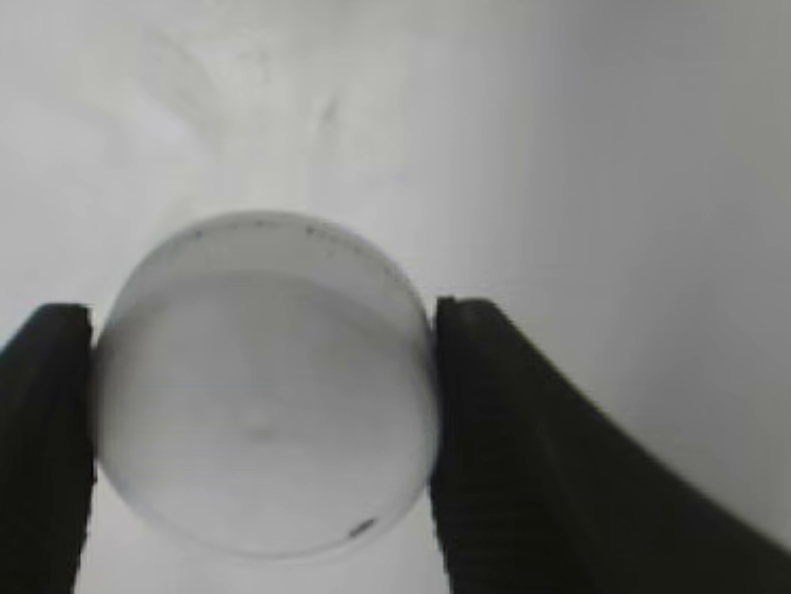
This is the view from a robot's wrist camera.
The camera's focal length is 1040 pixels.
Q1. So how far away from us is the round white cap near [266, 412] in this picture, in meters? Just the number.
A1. 0.111

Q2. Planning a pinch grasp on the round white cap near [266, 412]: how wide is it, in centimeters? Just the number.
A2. 3.7

